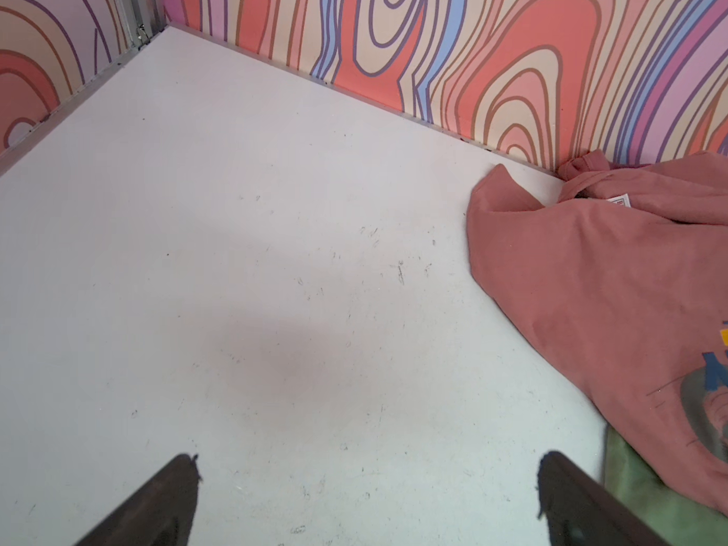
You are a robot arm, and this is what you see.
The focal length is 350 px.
Looking at this photo directly, which side of the picture is the olive-green garment at (665, 509) on, right or left? Format: JSON
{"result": "right"}
Which vertical edge of the picture, right or left, is furthest from the olive-green garment at (665, 509)? Format: JSON
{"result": "left"}
